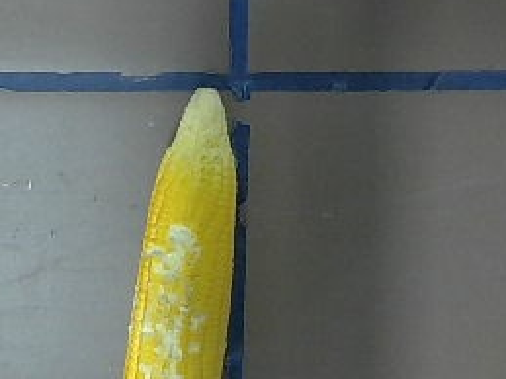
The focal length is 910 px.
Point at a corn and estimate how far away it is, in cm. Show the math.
Pixel: (178, 321)
Edges: (141, 257), (230, 269)
Span in the image = sqrt((230 - 141)**2 + (269 - 257)**2) = 90 px
True span ~ 4.5 cm
Depth = focal length * true span / span in the image = 910 * 4.5 / 90 = 45.5 cm
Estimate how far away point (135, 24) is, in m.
0.465
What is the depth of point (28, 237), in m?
0.490
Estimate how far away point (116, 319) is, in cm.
50.0
